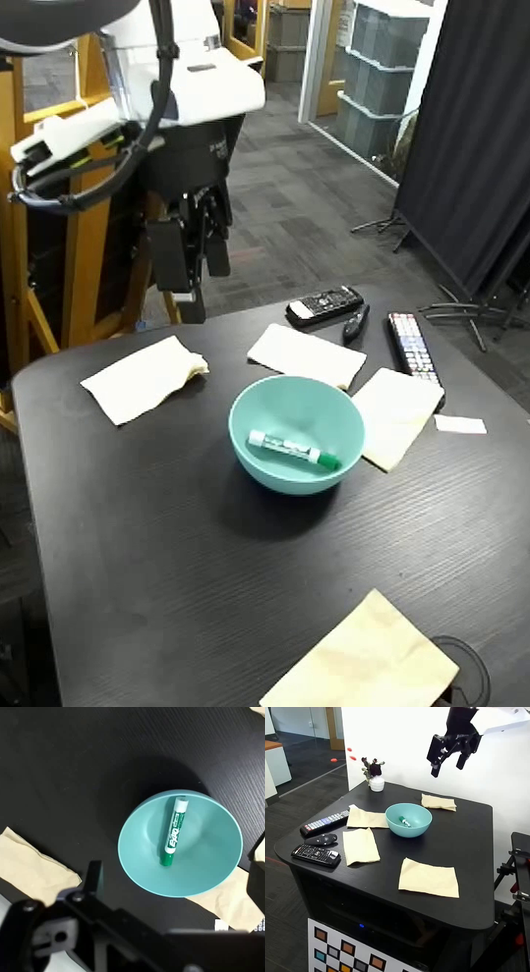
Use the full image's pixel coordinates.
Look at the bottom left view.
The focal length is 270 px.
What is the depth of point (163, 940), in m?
0.08
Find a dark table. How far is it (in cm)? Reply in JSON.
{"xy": [51, 772], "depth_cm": 40.3}
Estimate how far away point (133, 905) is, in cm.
53.2
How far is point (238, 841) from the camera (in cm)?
38.6
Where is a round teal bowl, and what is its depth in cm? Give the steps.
Position in the image: (210, 861)
Edge pixels: (133, 811), (226, 878)
Size in the image = √((226 − 133)² + (878 − 811)²) = 115 px
True size ≈ 17.3 cm
Depth = focal length × true size / size in the image = 270 × 17.3 / 115 = 40.6 cm
